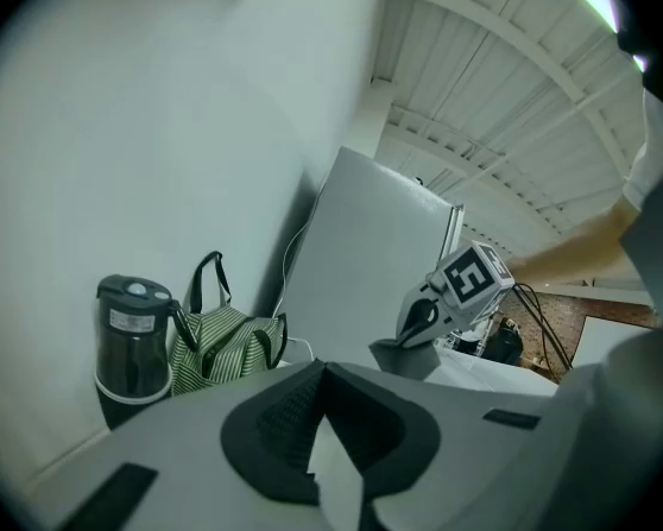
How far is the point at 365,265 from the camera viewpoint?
23.15 inches

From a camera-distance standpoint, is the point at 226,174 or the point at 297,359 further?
the point at 297,359

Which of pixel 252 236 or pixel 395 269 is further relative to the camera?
pixel 395 269

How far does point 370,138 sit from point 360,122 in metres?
0.17

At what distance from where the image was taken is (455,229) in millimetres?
631

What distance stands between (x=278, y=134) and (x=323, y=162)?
22.86 inches

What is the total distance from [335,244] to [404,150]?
8.706 ft

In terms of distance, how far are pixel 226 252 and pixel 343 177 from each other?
17.01 inches

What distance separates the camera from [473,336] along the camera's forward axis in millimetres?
2536

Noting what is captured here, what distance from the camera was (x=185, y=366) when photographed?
0.23 meters

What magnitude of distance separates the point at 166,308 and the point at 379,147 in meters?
3.17

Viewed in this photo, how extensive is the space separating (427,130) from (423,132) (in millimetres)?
65

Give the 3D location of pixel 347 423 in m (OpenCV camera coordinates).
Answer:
(0.009, 0.082, 0.074)

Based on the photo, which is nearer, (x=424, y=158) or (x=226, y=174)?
(x=226, y=174)

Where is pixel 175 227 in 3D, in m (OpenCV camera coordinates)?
(-0.228, -0.057, 0.208)

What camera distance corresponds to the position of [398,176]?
59.0cm

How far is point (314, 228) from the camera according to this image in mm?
561

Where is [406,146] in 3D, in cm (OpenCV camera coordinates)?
(99.8, -156.7, 201.7)

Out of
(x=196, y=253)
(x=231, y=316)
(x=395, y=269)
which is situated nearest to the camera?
(x=196, y=253)

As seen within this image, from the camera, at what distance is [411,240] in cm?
60.7

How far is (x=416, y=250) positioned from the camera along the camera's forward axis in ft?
2.01

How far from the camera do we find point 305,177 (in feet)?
2.40

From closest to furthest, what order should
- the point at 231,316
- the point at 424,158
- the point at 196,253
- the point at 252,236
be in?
the point at 196,253
the point at 231,316
the point at 252,236
the point at 424,158
